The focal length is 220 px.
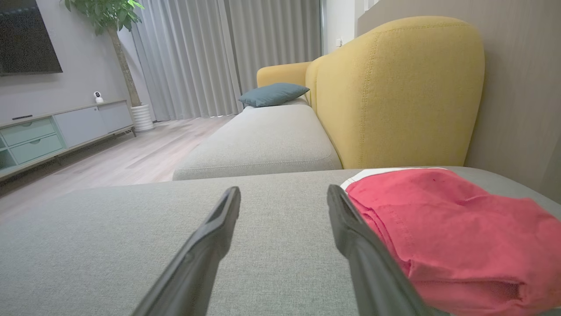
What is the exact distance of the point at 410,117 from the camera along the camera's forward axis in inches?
20.33

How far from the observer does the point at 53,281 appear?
0.833 feet

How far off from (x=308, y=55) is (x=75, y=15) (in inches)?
120.95

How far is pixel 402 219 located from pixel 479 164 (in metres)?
0.526

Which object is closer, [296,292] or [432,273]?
[432,273]

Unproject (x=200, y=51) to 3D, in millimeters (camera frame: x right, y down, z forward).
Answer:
(-1286, -2004, 3441)

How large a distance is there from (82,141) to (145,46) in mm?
2215

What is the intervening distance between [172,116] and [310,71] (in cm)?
308.3

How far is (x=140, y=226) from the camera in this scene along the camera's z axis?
33.5 centimetres

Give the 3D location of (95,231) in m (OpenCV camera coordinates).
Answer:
(-0.299, 0.090, 0.339)

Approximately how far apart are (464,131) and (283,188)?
489 millimetres

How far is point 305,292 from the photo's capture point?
0.211 m

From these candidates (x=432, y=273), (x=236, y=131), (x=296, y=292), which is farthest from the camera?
(x=236, y=131)

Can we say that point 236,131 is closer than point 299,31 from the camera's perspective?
Yes

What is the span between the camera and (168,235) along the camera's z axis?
0.308m

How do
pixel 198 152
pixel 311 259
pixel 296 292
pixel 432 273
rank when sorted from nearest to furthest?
pixel 432 273
pixel 296 292
pixel 311 259
pixel 198 152

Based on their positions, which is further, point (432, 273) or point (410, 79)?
point (410, 79)

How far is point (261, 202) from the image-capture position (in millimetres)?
360

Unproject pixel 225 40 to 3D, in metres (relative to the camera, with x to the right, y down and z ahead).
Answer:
(-0.867, -2.123, 3.350)

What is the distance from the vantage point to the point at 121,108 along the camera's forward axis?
2686 millimetres

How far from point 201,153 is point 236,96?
325.0 centimetres

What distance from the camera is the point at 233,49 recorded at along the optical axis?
135.21 inches

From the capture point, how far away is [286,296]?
20.9cm
